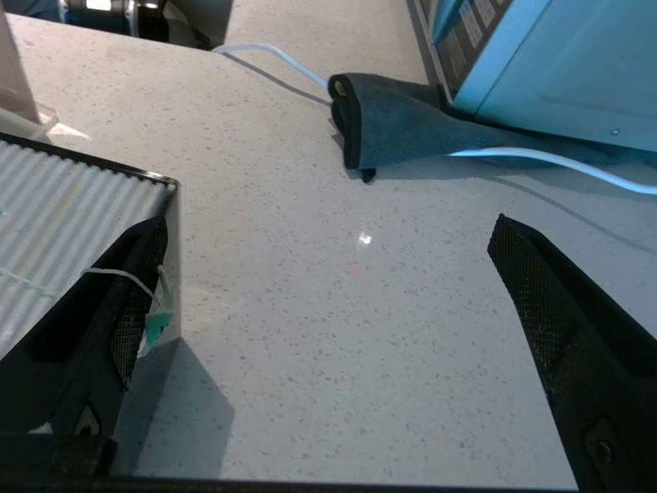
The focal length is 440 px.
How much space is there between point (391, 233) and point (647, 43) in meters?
0.290

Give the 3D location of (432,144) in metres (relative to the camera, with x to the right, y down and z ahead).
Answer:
(0.094, -0.094, 0.410)

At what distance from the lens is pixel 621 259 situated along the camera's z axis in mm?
432

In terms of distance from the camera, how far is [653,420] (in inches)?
2.75

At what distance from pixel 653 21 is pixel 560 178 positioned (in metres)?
0.151

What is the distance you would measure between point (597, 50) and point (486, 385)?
31.9 centimetres

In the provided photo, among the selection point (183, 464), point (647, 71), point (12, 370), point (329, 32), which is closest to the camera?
point (12, 370)

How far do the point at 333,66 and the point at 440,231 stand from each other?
9.06 inches

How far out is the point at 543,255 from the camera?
0.356ft

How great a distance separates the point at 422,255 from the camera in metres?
0.371

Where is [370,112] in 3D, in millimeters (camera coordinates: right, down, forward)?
(36, -117, 387)

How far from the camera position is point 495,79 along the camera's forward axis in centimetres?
43.0

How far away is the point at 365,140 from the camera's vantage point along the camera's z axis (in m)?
0.384

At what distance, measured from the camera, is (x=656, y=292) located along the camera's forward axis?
422 millimetres

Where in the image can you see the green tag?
(156, 329)

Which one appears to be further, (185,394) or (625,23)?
(625,23)

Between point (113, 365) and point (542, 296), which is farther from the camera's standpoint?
point (542, 296)

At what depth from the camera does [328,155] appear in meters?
0.407
